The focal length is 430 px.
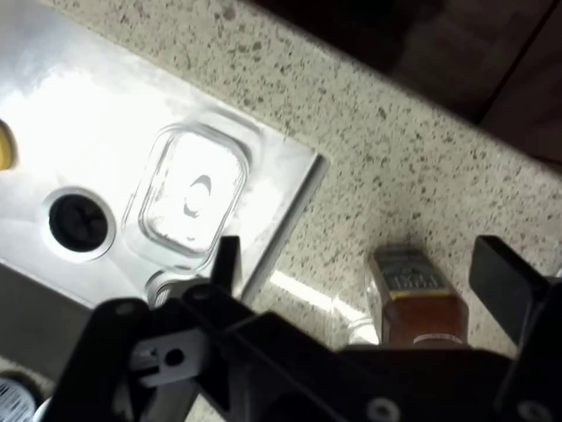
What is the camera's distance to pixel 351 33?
119.5cm

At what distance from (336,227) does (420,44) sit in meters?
0.943

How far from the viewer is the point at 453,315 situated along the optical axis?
0.334m

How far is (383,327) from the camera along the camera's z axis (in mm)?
356

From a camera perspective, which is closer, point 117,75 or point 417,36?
point 117,75

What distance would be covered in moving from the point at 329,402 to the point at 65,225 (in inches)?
25.87

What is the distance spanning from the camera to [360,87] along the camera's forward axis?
0.409 m

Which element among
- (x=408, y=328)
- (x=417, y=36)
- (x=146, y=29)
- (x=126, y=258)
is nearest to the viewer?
(x=408, y=328)

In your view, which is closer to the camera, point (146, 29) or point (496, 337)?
point (146, 29)

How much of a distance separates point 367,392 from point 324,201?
371 mm

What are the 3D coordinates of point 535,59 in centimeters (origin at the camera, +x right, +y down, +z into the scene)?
(65.5, -39.0, 111.0)

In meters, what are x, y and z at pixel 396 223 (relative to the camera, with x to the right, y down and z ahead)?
(0.118, 0.012, 0.441)

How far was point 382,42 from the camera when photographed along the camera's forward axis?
119.5 cm

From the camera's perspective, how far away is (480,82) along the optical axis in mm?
1206

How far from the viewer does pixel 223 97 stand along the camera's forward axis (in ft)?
1.374

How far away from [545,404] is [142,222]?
0.608 m

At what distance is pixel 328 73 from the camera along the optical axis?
407 millimetres

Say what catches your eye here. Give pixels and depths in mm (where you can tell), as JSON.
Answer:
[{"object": "sink", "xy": [20, 118], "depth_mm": 599}, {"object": "glass container", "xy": [189, 193]}, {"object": "tea bottle", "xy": [420, 305], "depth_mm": 340}]
